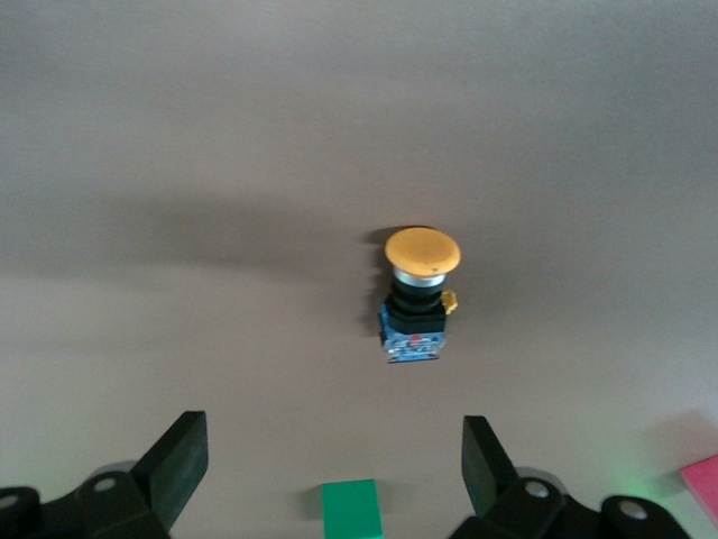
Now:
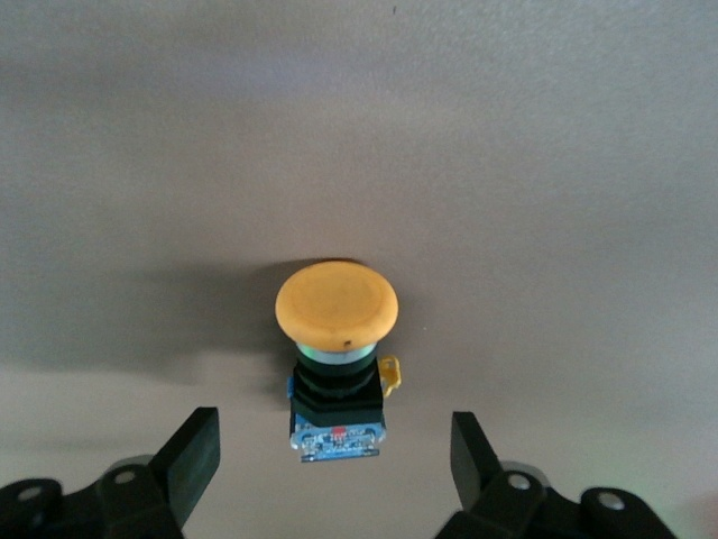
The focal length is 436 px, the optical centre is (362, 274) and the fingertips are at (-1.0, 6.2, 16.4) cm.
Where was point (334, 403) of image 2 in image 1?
[417, 316]
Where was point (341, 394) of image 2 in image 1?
[421, 310]
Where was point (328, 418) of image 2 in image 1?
[411, 327]
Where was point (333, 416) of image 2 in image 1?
[415, 325]
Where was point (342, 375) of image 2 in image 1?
[423, 296]
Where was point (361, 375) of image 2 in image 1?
[435, 297]
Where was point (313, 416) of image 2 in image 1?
[402, 325]
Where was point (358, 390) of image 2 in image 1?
[432, 307]
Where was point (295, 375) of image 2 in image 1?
[390, 297]
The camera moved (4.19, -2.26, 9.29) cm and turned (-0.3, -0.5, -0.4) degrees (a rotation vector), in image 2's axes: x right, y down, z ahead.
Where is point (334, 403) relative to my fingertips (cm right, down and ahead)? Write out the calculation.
Match in image 1: (417, 316)
Lens distortion: small
Without the rotation = (417, 316) rotated by (0.3, 0.5, 0.4) degrees = (421, 314)
Shift in y = 314 - 403 = -89 px
Pixels from centre = 314 - 274 = 40 px
Depth = (focal length * move down - pixels from centre * move ahead) / shift = (436 * (-2.26) - 40 * 9.29) / (-89) = (-985.36 - 371.6) / (-89) = -1356.96 / (-89) = 15.2 cm
Right of the camera = (x - centre x) * depth / focal length = (334 - 362) * 15.2 / 436 = -1.0 cm
Down from the camera = (y - centre y) * depth / focal length = (403 - 274) * 15.2 / 436 = 4.5 cm
From the fingertips = (right, down, depth) - fingertips = (-1.0, 4.5, 15.2) - (-1.0, 6.2, 16.4) = (0.0, -1.7, -1.2) cm
Is that point where the fingertips would close? maybe
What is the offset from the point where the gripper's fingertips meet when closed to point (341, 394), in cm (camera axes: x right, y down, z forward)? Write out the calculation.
Match in image 1: (421, 310)
Lens distortion: small
Without the rotation = (421, 310) rotated by (0.3, 0.5, 0.4) degrees = (425, 308)
Shift in y = 308 - 394 = -86 px
Pixels from centre = 308 - 274 = 34 px
Depth = (focal length * move down - pixels from centre * move ahead) / shift = (436 * (-2.26) - 34 * 9.29) / (-86) = (-985.36 - 315.86) / (-86) = -1301.22 / (-86) = 15.1 cm
Right of the camera = (x - centre x) * depth / focal length = (341 - 362) * 15.1 / 436 = -0.7 cm
Down from the camera = (y - centre y) * depth / focal length = (394 - 274) * 15.1 / 436 = 4.2 cm
From the fingertips = (right, down, depth) - fingertips = (-0.7, 4.2, 15.1) - (-1.0, 6.2, 16.4) = (0.3, -2.0, -1.3) cm
Is that point where the fingertips would close? no
